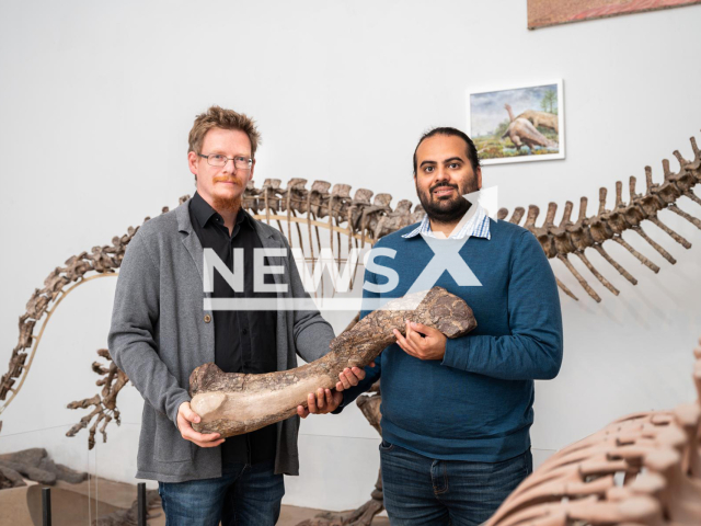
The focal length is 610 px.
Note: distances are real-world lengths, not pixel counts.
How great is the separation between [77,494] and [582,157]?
121 inches

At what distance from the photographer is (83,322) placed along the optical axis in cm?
473

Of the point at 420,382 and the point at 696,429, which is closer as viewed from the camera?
the point at 696,429

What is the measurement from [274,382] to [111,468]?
1.69 m

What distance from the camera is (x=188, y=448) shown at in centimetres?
173

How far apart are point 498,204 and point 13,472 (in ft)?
9.25

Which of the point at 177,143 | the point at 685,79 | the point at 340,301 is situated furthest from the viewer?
the point at 177,143

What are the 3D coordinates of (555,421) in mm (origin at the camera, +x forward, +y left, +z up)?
(3516, -1192, -919)

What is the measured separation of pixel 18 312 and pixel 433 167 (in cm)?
438

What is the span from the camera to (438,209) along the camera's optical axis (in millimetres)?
1785

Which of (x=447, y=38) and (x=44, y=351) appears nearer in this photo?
(x=447, y=38)

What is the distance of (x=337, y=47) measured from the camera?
4141mm

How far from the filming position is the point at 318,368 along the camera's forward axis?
5.68 ft

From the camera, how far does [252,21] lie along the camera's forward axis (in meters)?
4.39

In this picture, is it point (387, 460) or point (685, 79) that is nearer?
point (387, 460)

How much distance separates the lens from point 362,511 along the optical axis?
9.38ft

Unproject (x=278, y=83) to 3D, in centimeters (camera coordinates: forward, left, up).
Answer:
(430, 51, 127)

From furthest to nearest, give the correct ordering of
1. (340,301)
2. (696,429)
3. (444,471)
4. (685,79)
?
(340,301)
(685,79)
(444,471)
(696,429)

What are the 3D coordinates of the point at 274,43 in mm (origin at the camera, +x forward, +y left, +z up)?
(4320, 543, 1566)

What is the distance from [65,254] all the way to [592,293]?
156 inches

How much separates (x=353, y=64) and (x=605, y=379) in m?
2.54

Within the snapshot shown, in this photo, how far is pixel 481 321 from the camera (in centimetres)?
172

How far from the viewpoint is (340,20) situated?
413 centimetres
